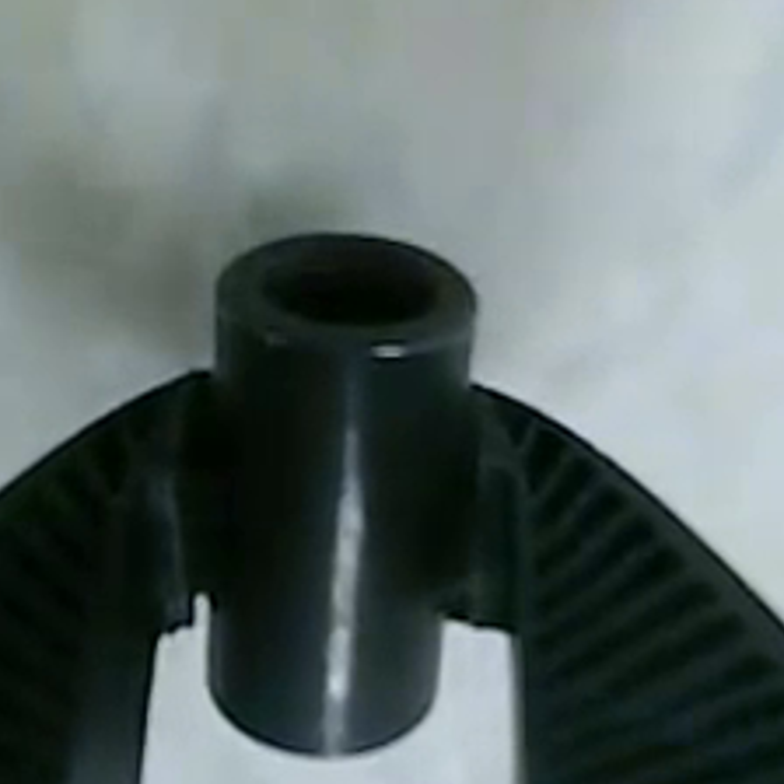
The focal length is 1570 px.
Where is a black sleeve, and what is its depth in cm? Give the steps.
Location: (348, 523)
Opposite edges: (318, 753), (351, 236)
Size in the image = sqrt((351 - 318)**2 + (753 - 236)**2) = 518 px
Physical size ~ 4.0 cm
Distance = focal length * physical size / size in the image = 1570 * 4.0 / 518 = 12.1 cm
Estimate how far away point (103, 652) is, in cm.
9.8
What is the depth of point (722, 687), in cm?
9.3
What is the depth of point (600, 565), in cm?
10.4
